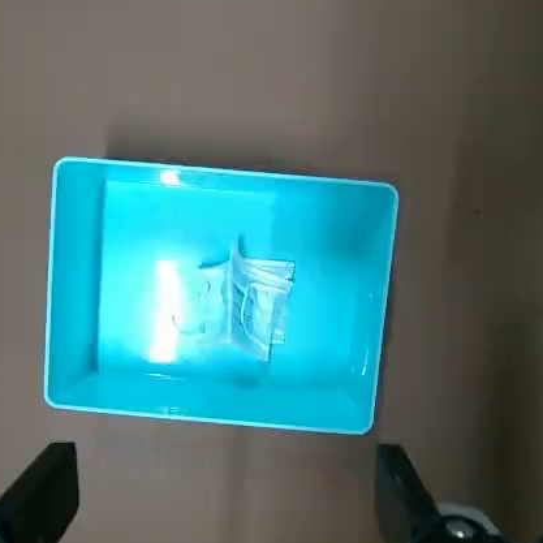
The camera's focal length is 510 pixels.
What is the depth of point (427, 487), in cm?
59.9
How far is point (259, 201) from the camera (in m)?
0.57
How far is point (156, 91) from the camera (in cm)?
55.8
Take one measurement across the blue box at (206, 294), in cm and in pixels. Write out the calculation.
True size ≈ 32.3 cm
Edges: (48, 281), (384, 310)
Size in pixels = √((384 − 48)² + (310 − 281)²) = 337 px
